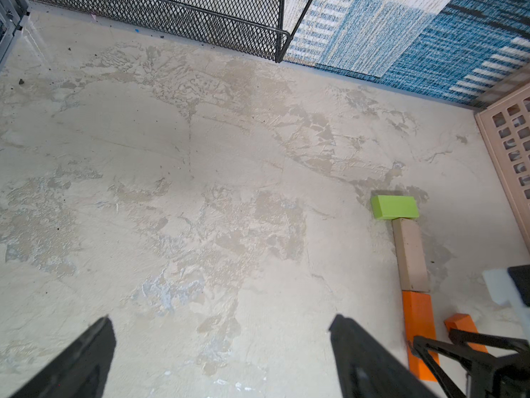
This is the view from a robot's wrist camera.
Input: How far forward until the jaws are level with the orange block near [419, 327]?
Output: About 129 mm.
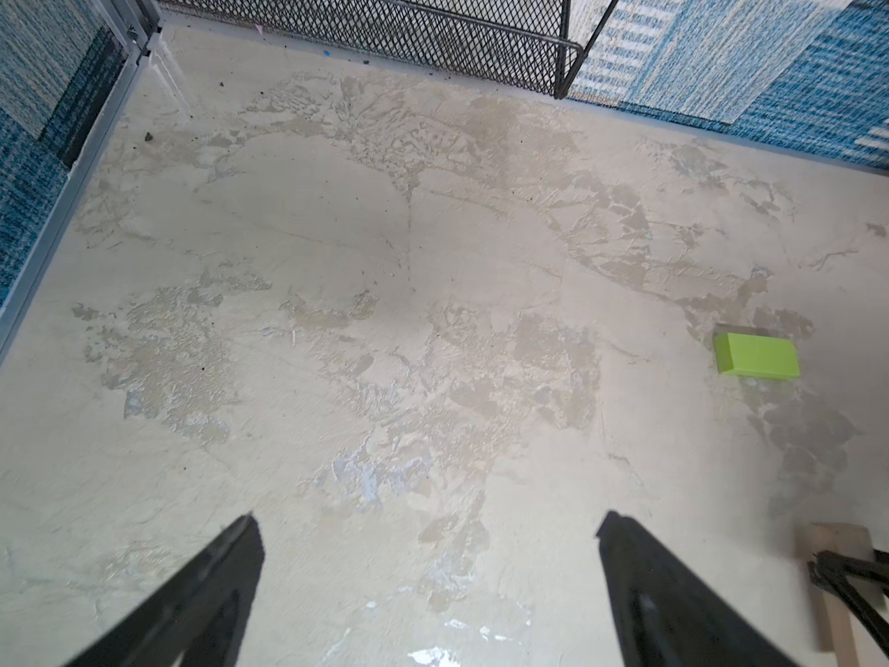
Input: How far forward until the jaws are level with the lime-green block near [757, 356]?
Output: About 198 mm.
